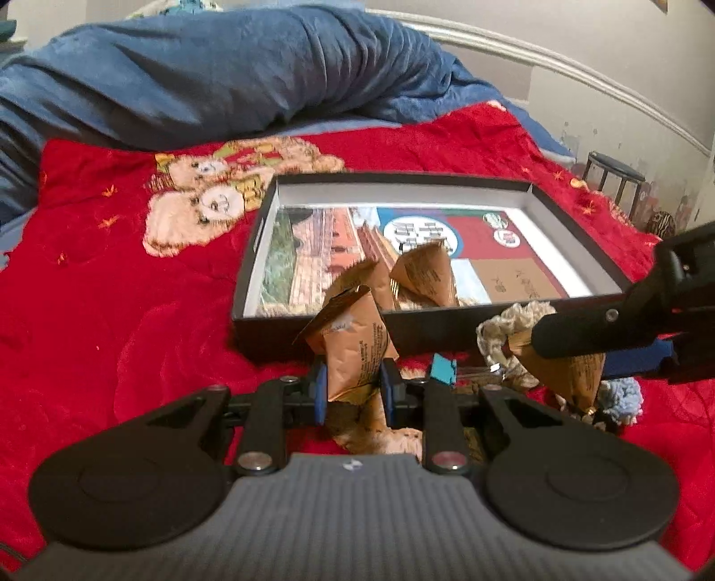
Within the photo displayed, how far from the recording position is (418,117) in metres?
0.720

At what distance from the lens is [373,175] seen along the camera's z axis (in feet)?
1.156

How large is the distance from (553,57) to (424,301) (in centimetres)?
147.1

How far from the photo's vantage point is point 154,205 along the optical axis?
35.0cm

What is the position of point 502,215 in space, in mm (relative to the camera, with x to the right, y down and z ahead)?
(173, -80, 355)

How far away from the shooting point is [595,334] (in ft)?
0.330

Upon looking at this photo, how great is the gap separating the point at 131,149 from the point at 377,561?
653mm

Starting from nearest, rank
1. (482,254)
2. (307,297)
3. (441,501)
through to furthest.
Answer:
(441,501), (307,297), (482,254)

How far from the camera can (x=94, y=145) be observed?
405 millimetres

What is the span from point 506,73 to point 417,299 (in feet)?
4.276

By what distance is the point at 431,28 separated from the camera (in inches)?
36.31

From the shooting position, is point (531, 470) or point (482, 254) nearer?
point (531, 470)

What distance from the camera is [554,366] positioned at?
5.00 inches

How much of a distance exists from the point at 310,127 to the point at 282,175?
1.319ft

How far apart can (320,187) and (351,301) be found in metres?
0.236

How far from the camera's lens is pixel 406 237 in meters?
0.313

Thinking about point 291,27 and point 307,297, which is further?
point 291,27

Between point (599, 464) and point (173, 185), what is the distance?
0.490 m

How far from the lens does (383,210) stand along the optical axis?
347 mm

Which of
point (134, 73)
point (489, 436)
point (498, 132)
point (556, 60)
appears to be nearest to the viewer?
point (489, 436)

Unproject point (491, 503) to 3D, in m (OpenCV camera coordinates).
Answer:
(0.024, 0.038, 0.046)

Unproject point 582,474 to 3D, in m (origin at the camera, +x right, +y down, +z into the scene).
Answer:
(0.045, 0.037, 0.046)
